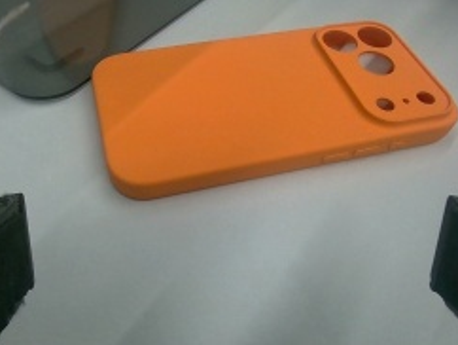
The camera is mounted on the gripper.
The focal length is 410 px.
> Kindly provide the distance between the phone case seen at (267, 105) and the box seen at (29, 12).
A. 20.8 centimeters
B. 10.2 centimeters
B
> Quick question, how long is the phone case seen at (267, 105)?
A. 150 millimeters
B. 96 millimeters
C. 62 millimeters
A
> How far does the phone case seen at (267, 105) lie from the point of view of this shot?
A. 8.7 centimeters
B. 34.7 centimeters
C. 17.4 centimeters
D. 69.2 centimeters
C
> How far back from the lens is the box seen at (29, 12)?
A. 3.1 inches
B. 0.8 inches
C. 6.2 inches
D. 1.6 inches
C
